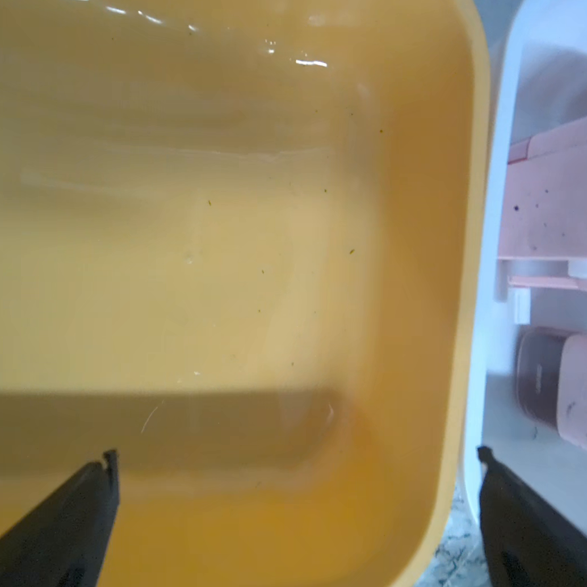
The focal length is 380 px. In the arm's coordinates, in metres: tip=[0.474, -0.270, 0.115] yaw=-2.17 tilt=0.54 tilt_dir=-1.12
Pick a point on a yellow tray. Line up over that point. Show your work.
Yellow tray: pixel (107, 155)
Going straight down, the gripper lands at: (231, 370)
Offset right in the picture ≈ -0.057 m
Offset up in the picture ≈ 0.097 m
Picture right, in the arm's axes = (cos(yaw), sin(yaw)) = (cos(-2.17), sin(-2.17)) = (-0.564, -0.826)
Picture up, in the arm's axes = (-sin(yaw), cos(yaw)) = (0.826, -0.564)
Move = offset right × picture right + offset up × picture up = -0.057 × (-0.564, -0.826) + 0.097 × (0.826, -0.564) = (0.112, -0.008) m
Goal = tip + move = (0.474, -0.270) + (0.112, -0.008) = (0.586, -0.278) m
Distance to move = √(0.112² + (-0.008)²) = 0.112 m
Already lined up (within 0.02 m)? 0.112 ≥ 0.02, so no
